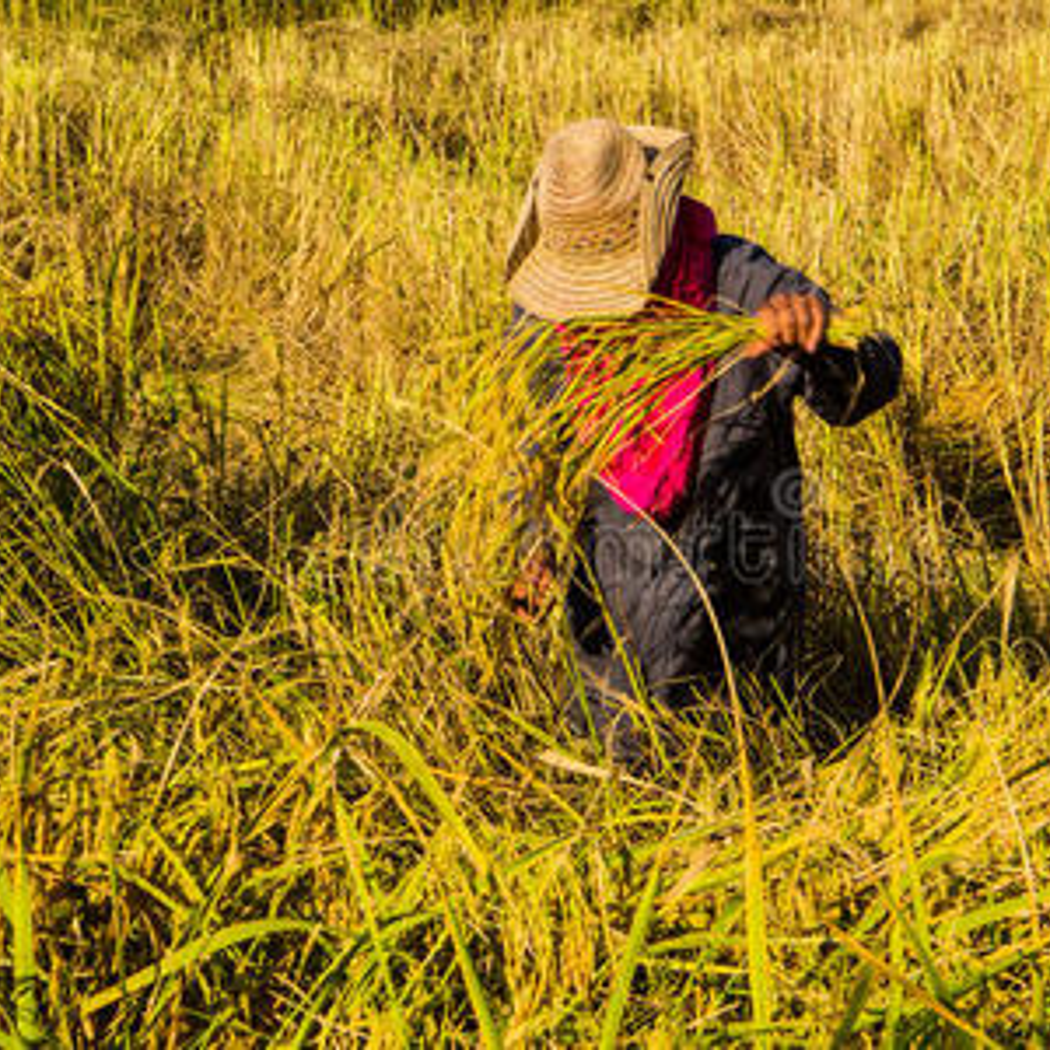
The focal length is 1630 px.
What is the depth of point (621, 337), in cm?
280.6
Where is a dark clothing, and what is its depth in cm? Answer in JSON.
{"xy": [722, 516], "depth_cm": 301.7}
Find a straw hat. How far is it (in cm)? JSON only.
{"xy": [596, 218], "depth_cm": 276.1}
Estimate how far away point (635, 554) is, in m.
3.077
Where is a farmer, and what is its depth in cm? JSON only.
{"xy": [698, 442], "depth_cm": 294.5}
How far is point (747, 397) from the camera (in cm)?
293.2
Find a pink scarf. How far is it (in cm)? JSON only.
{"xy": [680, 400], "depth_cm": 282.7}
